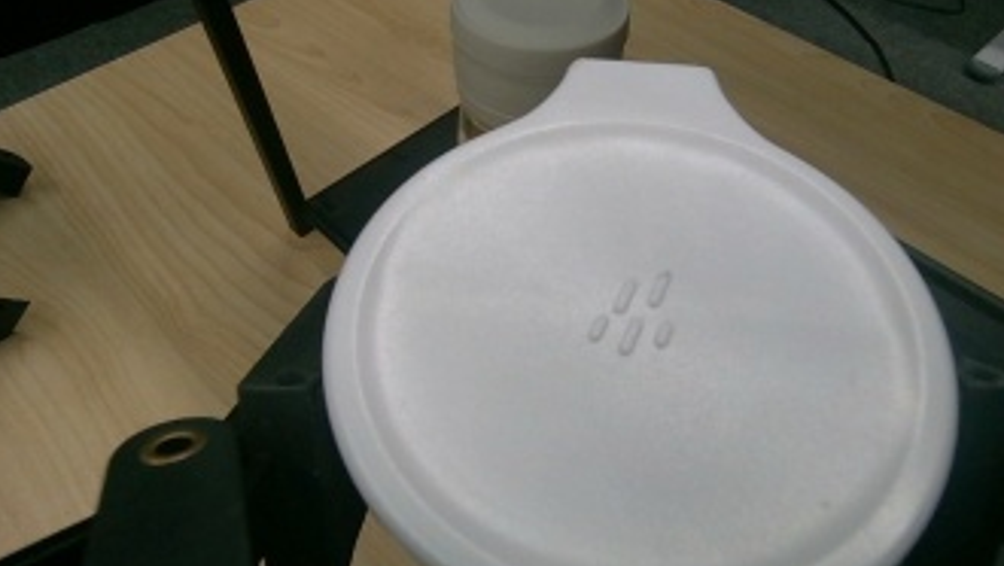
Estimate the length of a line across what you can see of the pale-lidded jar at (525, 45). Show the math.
True size ≈ 5.3 cm
Endpoints: (455, 50), (625, 40)
Apparent size = sqrt((625 - 455)^2 + (50 - 40)^2) = 170 px
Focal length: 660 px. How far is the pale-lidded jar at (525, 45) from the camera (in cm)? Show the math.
Distance = focal length * true size / apparent size = 660 * 5.3 / 170 = 20.6 cm
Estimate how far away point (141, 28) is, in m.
1.508
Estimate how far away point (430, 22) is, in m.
0.457
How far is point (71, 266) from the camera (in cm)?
32.2
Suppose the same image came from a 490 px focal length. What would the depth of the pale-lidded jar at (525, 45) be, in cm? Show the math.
Distance = focal length * true size / apparent size = 490 * 5.3 / 170 = 15.3 cm
